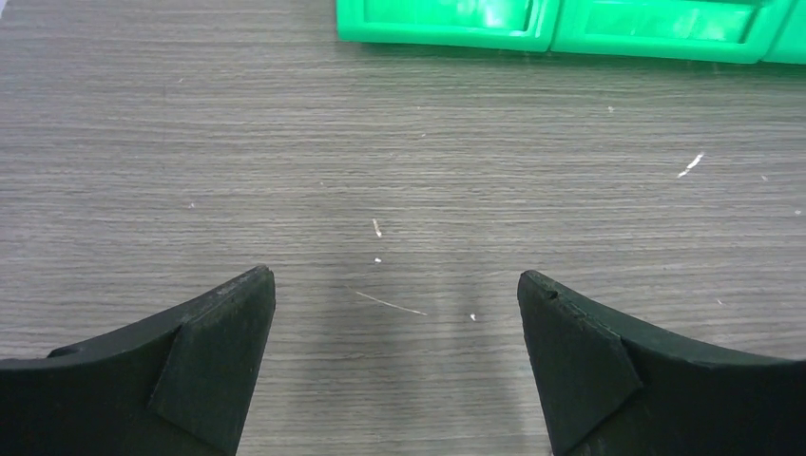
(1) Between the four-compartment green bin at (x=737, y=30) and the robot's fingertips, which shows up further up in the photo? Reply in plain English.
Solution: In the photo, the four-compartment green bin at (x=737, y=30) appears further up.
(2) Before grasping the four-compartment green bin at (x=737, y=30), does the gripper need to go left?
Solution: Nope
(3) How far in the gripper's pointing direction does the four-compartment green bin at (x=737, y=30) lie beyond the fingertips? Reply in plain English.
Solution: 148 millimeters along the approach axis.
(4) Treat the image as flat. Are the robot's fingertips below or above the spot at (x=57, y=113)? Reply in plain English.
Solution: The robot's fingertips appear below the spot at (x=57, y=113) in the image.
